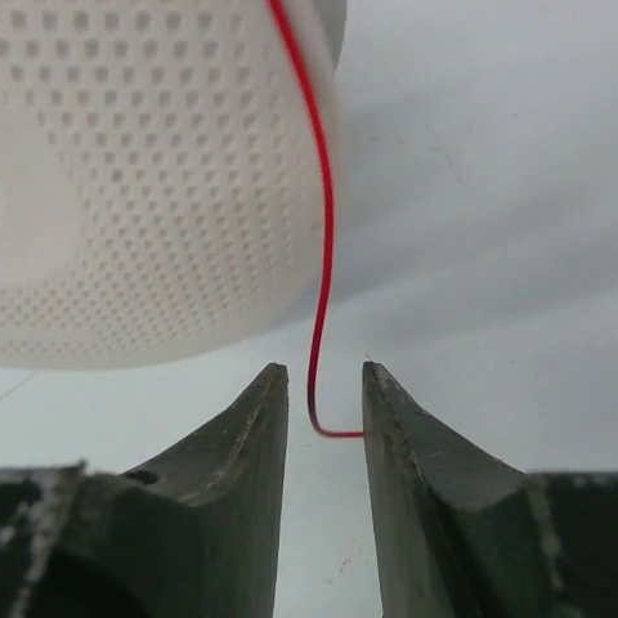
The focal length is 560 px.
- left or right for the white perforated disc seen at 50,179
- Left!
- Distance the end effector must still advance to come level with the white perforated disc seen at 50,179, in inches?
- Around 0.3 in to go.
